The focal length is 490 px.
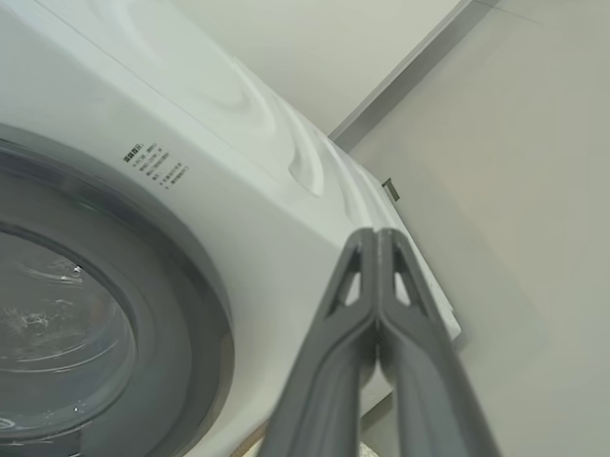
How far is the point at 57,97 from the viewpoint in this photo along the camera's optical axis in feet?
1.226

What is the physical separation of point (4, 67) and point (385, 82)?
33.19 inches

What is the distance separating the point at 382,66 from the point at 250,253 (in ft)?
2.377

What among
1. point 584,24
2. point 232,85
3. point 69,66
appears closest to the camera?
point 69,66

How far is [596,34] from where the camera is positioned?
718mm

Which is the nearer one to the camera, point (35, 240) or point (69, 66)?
point (69, 66)

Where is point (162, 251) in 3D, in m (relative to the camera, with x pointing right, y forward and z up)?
(-0.117, 0.416, -0.019)

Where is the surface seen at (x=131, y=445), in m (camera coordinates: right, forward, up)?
(-0.186, 0.558, -0.235)

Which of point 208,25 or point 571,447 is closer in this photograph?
point 571,447

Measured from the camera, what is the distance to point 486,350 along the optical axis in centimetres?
58.9

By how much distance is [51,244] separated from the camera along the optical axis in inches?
16.79

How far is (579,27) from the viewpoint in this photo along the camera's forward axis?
0.761 metres

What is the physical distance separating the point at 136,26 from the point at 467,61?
703 mm

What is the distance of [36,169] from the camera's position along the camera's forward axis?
36.9cm

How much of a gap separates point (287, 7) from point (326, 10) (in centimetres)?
8.1

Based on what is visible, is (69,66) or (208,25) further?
(208,25)

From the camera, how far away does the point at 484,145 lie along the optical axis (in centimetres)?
78.8

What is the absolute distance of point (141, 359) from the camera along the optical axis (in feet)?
1.682

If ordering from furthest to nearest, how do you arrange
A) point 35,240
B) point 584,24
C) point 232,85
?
point 584,24 > point 232,85 > point 35,240

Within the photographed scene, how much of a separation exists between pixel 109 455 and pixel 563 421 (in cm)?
48.5

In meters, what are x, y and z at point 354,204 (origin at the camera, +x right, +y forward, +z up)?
(0.067, 0.653, 0.032)

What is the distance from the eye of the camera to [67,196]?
0.382 metres

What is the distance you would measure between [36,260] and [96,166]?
130mm
